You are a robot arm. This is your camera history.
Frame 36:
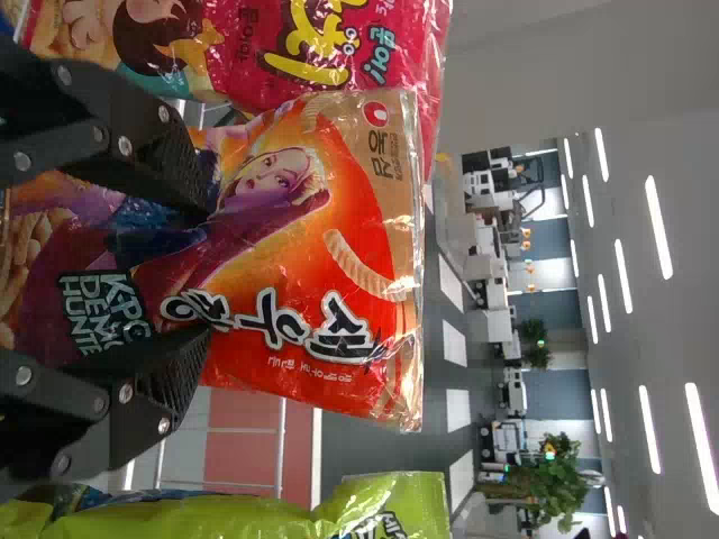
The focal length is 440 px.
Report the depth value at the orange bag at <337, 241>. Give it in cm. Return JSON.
{"result_cm": 16.7}
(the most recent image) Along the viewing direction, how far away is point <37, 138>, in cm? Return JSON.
{"result_cm": 8.7}
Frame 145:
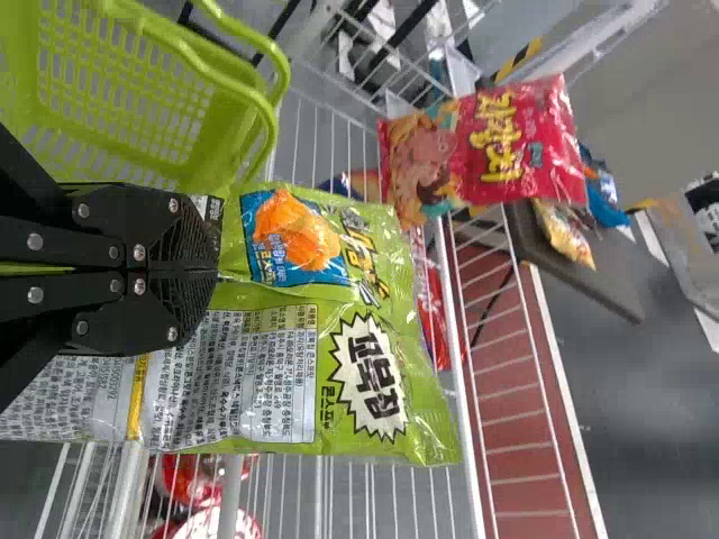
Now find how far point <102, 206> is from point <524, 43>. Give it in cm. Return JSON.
{"result_cm": 258.2}
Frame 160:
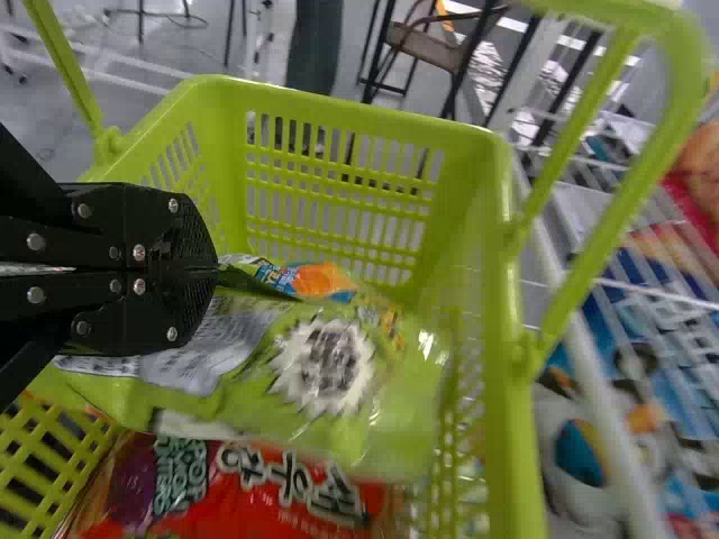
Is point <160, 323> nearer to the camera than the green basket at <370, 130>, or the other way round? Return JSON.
{"result": "point <160, 323>"}
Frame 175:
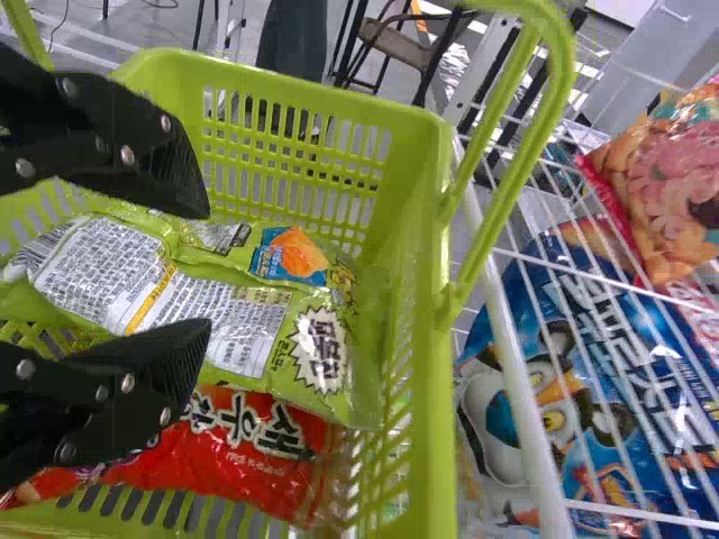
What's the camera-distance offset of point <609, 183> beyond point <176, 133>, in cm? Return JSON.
{"result_cm": 25.8}
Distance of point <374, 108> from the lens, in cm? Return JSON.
{"result_cm": 31.3}
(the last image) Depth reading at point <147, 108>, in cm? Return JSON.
{"result_cm": 13.0}
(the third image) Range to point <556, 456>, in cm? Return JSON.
{"result_cm": 38.1}
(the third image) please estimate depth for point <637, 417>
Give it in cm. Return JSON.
{"result_cm": 34.2}
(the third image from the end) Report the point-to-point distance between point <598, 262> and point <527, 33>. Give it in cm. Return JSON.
{"result_cm": 146.7}
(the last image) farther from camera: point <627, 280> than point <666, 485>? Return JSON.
{"result": true}
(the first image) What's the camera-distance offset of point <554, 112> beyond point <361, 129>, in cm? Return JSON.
{"result_cm": 174.3}
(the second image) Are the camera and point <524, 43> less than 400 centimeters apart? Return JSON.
{"result": true}
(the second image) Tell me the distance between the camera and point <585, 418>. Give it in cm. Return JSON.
{"result_cm": 253.0}
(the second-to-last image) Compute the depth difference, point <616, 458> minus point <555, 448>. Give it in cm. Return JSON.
{"result_cm": -20.7}
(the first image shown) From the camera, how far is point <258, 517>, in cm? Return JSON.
{"result_cm": 17.9}
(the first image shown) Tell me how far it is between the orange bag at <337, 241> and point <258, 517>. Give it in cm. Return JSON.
{"result_cm": 11.7}
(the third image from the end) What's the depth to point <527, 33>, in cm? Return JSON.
{"result_cm": 227.0}
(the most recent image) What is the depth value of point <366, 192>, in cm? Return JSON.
{"result_cm": 35.8}
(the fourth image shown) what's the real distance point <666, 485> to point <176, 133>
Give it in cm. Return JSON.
{"result_cm": 36.9}
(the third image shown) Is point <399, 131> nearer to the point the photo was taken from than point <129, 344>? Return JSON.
{"result": false}
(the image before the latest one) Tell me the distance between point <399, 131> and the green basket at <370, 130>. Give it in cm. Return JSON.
{"result_cm": 2.0}
